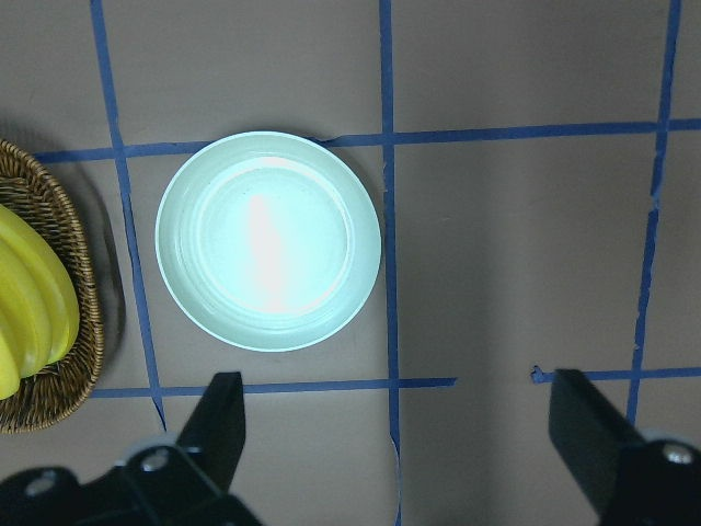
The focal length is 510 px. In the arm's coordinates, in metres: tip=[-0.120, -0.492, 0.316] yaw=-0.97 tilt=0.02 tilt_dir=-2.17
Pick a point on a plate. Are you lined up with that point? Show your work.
Plate: pixel (268, 243)
Where the gripper would land: (376, 228)
Offset right in the image ≈ -0.098 m
Offset up in the image ≈ -0.015 m
Image right, in the arm's axes = (cos(yaw), sin(yaw)) = (cos(-0.97), sin(-0.97)) = (0.565, -0.825)
Image up, in the arm's axes = (-sin(yaw), cos(yaw)) = (0.825, 0.565)
Move = offset right × image right + offset up × image up = -0.098 × (0.565, -0.825) + (-0.015) × (0.825, 0.565) = (-0.068, 0.072) m
Goal = tip + move = (-0.120, -0.492) + (-0.068, 0.072) = (-0.188, -0.420) m
Length of the move = √((-0.068)² + 0.072²) = 0.099 m
Lined up (within 0.02 m)? 0.099 ≥ 0.02, so no
